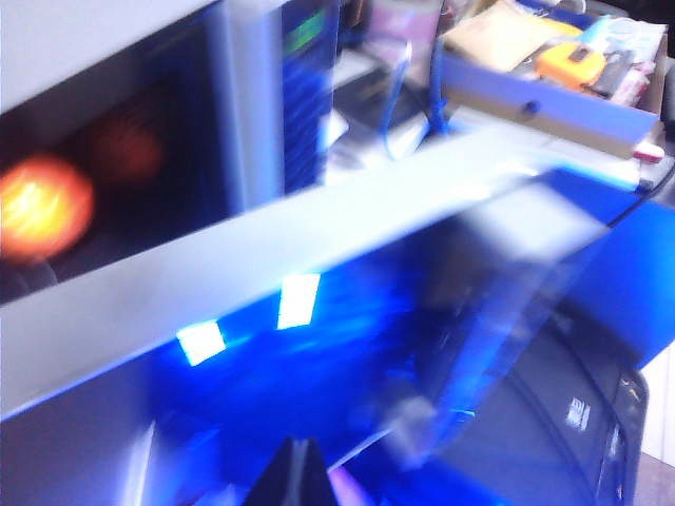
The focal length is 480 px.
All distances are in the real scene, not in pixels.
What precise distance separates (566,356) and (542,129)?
1.255 ft

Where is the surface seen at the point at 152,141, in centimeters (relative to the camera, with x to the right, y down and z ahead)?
(-13.3, -7.7, 33.0)

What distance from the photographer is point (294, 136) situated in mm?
375

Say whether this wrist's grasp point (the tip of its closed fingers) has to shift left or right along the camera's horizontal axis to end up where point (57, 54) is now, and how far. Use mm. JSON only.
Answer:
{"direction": "left", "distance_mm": 122}

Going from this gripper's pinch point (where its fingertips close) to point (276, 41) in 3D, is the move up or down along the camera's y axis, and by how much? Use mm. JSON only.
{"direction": "up", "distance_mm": 171}

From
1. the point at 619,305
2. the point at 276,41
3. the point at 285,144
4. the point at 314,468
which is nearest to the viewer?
the point at 314,468

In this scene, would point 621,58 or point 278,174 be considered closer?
point 278,174

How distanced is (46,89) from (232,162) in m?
0.170

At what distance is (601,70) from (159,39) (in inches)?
25.67

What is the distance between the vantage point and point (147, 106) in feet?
1.001

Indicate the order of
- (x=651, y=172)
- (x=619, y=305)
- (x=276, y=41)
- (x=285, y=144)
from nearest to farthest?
(x=276, y=41) < (x=285, y=144) < (x=651, y=172) < (x=619, y=305)

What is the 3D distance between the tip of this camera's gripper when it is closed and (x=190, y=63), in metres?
0.256

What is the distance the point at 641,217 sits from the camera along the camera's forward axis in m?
0.696

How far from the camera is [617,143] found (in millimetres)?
655

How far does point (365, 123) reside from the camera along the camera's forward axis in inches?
23.26

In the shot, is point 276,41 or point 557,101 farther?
point 557,101

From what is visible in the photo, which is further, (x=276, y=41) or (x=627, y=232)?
(x=627, y=232)

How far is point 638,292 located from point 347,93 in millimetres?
584

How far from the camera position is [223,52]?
0.304 meters

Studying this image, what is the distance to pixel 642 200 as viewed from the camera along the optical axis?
2.124 ft

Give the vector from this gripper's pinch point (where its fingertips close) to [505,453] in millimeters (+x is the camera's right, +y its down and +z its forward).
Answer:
(231, 241, 576)

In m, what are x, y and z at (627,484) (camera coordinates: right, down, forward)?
(0.392, 0.322, 0.670)

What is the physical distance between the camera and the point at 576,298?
0.870 metres

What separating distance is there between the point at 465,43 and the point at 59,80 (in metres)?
0.598

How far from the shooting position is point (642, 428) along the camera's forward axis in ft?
2.426

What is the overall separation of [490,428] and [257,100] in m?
0.573

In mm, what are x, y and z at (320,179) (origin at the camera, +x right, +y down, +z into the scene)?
(-25, -71, 457)
